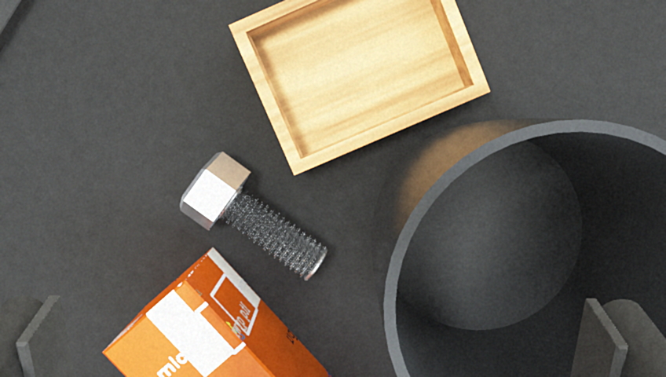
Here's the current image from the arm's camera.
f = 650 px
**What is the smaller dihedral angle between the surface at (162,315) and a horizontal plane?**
0 degrees

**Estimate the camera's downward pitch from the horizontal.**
83 degrees

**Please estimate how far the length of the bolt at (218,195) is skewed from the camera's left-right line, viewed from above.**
36 degrees

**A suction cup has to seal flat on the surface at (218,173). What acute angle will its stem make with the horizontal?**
31 degrees

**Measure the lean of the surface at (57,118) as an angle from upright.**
90 degrees

